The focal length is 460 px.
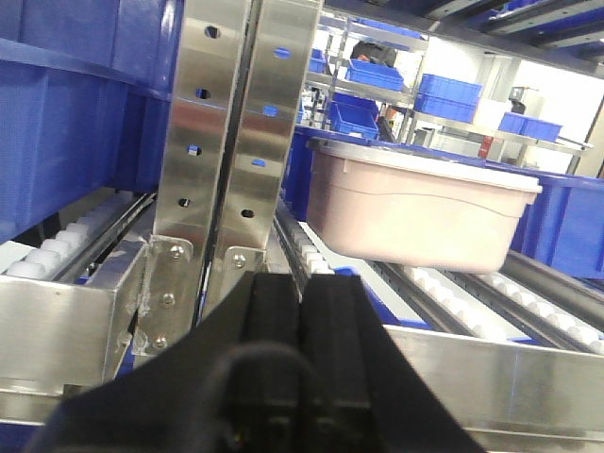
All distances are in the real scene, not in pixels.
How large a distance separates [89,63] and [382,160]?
1.139ft

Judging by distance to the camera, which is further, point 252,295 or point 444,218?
point 444,218

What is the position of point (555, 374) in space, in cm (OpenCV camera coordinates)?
(21.8, 14.0, 38.8)

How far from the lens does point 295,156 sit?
0.84m

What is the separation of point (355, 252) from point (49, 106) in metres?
0.39

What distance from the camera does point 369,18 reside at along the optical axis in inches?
42.14

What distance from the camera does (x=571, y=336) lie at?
541 millimetres

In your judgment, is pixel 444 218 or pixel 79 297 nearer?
pixel 79 297

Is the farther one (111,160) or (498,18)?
(498,18)

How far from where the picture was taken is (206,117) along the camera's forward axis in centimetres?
38.3

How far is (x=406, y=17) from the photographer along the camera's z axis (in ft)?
3.65

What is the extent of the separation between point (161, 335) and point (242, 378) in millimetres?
387

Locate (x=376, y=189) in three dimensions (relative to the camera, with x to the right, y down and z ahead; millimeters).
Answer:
(108, -20, 595)

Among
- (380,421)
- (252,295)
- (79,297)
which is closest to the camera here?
(380,421)

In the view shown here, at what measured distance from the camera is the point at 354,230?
0.61 metres

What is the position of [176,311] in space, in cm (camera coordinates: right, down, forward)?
(-10.6, 9.9, 43.3)

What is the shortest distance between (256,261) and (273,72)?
0.578 ft

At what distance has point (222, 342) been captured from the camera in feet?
0.28

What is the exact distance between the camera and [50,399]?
307 mm

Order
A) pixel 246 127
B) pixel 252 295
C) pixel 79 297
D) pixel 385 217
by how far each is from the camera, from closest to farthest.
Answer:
pixel 252 295, pixel 79 297, pixel 246 127, pixel 385 217

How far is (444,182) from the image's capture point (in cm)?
59.7

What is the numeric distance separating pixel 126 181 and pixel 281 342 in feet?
2.29
